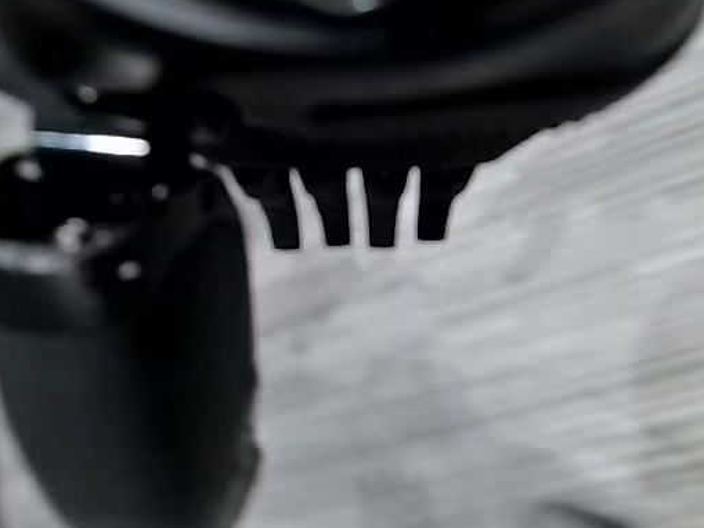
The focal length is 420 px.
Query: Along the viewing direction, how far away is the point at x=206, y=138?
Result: ~6.2 centimeters
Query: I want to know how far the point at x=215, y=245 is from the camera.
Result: ~6.5 centimeters
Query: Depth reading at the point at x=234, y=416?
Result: ~7.3 centimeters
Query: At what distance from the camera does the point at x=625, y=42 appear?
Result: ~4.9 centimeters
